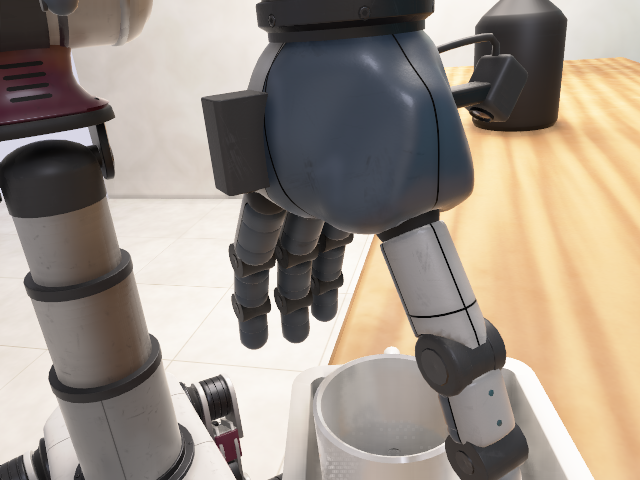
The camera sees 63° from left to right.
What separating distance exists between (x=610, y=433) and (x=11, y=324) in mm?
2713

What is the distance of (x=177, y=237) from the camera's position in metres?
3.329

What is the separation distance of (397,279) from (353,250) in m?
2.767

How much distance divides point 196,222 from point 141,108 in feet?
3.276

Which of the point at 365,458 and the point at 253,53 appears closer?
the point at 365,458

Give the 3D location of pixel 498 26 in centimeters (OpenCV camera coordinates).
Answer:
(37.3, -44.6, 109.4)

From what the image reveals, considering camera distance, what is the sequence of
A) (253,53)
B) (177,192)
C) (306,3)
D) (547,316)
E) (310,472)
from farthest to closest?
(177,192) > (253,53) > (547,316) > (310,472) > (306,3)

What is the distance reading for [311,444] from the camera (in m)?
0.324

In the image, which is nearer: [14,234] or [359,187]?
[359,187]

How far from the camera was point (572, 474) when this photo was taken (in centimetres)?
26.9

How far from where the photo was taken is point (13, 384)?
2.052 meters

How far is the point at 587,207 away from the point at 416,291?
0.655 meters

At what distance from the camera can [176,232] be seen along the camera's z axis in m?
3.410

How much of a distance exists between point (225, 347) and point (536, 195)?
1.638m

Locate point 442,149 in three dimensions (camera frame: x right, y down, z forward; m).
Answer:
(0.037, -0.027, 0.159)

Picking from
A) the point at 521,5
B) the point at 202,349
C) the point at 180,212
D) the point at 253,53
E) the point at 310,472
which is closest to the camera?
the point at 310,472

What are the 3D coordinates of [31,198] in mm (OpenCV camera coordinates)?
(-353, -51, 641)

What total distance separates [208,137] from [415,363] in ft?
0.605

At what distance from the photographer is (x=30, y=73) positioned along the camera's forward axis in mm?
597

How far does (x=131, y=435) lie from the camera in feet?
2.566

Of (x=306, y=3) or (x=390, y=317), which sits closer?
(x=306, y=3)

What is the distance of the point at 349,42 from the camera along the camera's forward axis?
0.517ft

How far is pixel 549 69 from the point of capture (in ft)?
3.636
